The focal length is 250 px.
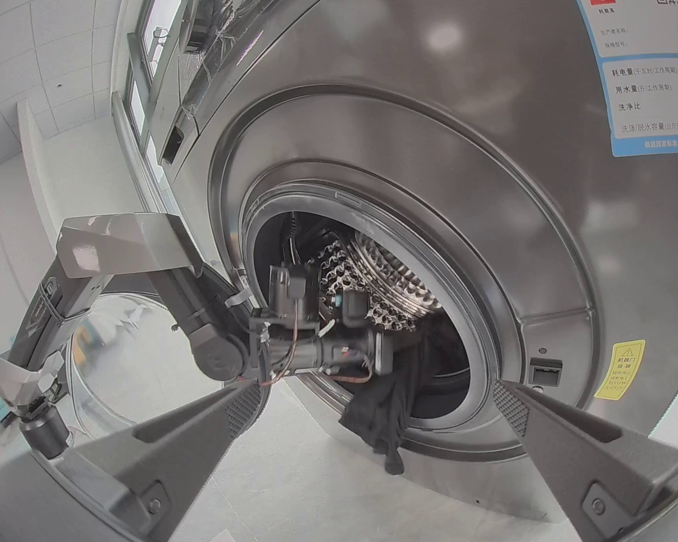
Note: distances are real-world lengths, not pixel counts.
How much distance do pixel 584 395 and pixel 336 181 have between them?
0.23 metres

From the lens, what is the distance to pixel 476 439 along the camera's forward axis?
0.713 feet

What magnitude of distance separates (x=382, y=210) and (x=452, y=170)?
0.173 feet

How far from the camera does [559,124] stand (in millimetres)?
63

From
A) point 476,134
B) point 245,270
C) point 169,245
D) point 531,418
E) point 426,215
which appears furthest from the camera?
point 245,270

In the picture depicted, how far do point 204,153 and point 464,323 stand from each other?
297mm

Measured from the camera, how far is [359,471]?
522 millimetres

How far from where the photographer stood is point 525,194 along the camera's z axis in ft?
0.29

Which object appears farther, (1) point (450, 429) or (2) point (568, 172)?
(1) point (450, 429)

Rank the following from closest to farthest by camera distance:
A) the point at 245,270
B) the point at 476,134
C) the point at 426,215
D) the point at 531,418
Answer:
the point at 531,418 → the point at 476,134 → the point at 426,215 → the point at 245,270

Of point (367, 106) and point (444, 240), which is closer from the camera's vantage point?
point (367, 106)

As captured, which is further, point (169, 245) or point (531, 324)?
point (169, 245)

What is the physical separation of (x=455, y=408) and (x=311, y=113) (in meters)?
0.29

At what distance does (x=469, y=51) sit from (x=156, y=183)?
3537 mm

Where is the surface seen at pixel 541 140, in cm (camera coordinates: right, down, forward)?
(7.8, -5.1, 7.1)

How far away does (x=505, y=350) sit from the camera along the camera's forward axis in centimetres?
14.5

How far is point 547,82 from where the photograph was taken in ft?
0.19

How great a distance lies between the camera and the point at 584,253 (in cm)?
8.1

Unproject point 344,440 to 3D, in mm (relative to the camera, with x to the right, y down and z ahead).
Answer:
(4, 424, 564)

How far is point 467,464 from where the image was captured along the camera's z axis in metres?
0.25

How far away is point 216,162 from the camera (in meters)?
0.24

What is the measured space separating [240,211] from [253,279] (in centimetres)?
10.4

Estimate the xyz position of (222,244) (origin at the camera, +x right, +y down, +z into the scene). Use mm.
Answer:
(-172, -38, 357)
